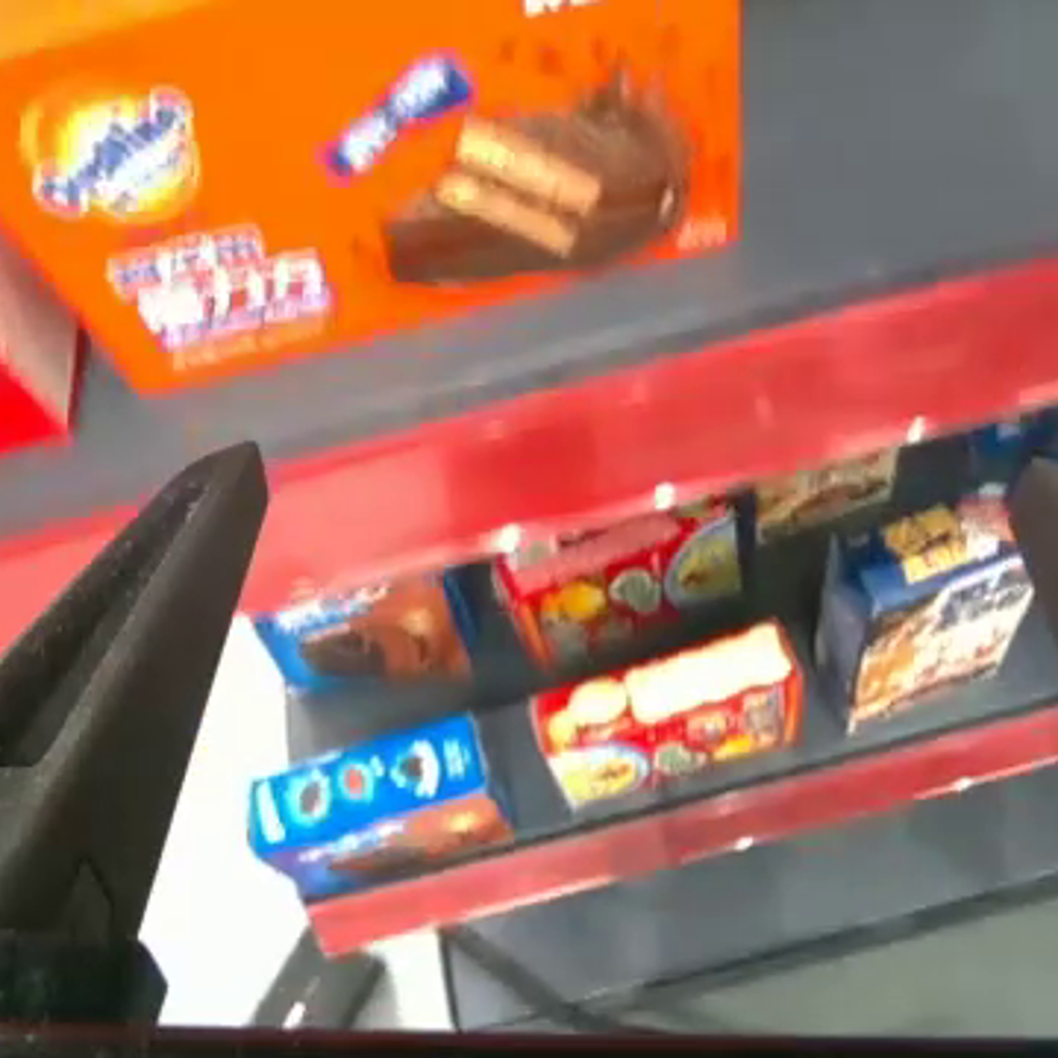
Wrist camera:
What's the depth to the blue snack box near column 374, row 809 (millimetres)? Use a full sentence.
The z-distance from the camera to the blue snack box near column 374, row 809 is 517 millimetres.
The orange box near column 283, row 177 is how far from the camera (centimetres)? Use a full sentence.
The orange box near column 283, row 177 has a depth from the camera of 21.7 centimetres.
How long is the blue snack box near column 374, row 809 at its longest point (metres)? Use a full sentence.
Judging from the image, the blue snack box near column 374, row 809 is about 0.133 metres long.
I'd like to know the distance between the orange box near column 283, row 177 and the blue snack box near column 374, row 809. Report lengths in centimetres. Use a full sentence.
The actual distance between the orange box near column 283, row 177 and the blue snack box near column 374, row 809 is close to 37.8 centimetres.
